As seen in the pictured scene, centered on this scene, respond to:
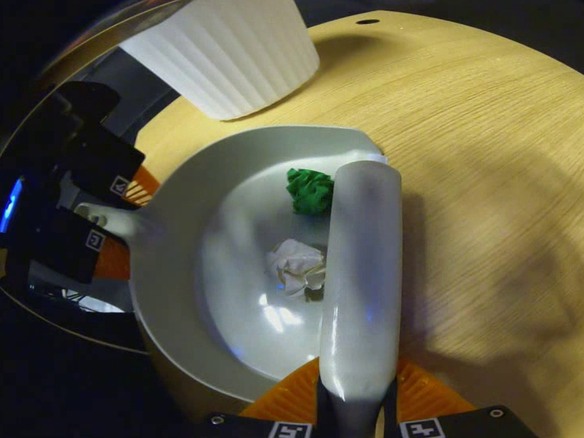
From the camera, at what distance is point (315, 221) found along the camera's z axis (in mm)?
187

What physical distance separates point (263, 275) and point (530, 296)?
195 mm

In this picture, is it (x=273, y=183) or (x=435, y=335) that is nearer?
(x=435, y=335)

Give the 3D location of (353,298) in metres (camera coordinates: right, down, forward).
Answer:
(0.027, 0.040, 0.105)

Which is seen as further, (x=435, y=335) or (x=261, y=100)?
(x=261, y=100)

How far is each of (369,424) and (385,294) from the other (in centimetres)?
7.8

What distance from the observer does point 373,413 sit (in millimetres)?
82

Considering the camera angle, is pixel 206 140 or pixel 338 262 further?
pixel 206 140

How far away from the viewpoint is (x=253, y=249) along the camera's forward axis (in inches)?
7.92

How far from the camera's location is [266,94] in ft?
0.891

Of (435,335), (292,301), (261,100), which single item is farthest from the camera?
(261,100)

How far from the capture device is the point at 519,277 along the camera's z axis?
0.363 ft

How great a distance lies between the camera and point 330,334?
0.103m

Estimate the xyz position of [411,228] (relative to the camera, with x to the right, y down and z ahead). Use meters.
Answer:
(0.080, 0.006, 0.158)

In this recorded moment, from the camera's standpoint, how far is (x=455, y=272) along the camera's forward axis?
13.2cm

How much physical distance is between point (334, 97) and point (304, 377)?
0.938 ft

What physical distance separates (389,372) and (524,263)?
12.3 centimetres

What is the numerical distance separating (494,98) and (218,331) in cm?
36.4

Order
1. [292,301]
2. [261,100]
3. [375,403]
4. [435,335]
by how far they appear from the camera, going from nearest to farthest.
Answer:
[375,403]
[435,335]
[292,301]
[261,100]

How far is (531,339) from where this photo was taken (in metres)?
0.089

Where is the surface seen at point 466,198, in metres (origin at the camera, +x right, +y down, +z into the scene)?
(0.121, -0.020, 0.148)

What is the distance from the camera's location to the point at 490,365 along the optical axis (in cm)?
9.6

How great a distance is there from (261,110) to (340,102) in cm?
10.1
